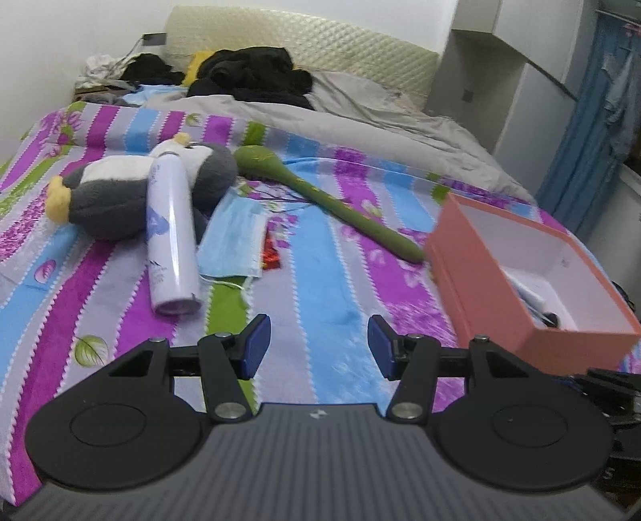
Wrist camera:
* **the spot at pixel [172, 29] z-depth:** 1.33 m
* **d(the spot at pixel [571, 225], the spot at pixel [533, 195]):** 0.45 m
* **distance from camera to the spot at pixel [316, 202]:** 0.55 m
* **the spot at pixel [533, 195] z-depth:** 2.08 m
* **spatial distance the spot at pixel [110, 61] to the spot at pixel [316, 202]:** 1.65 m
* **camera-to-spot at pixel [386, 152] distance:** 0.72 m
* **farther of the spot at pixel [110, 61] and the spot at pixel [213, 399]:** The spot at pixel [110, 61]
